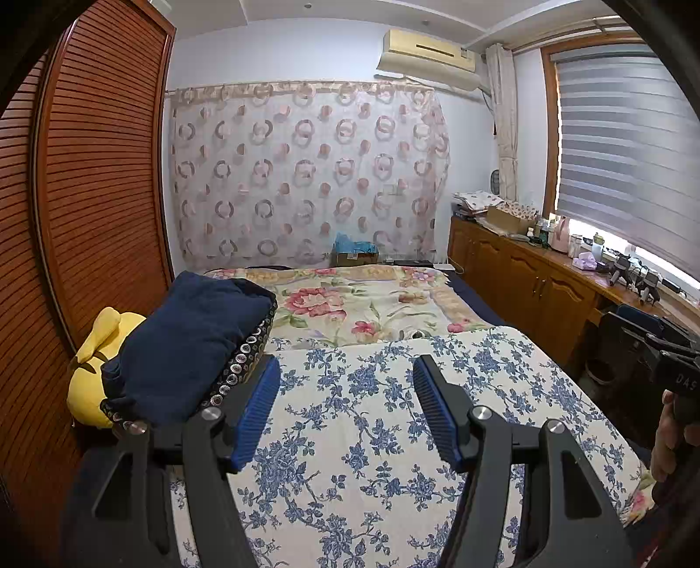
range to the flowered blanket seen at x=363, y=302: 43.8 inches
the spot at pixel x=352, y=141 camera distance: 72.0 inches
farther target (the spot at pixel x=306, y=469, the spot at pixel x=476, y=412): The spot at pixel x=306, y=469
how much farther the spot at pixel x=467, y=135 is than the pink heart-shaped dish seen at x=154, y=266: Pink heart-shaped dish not visible
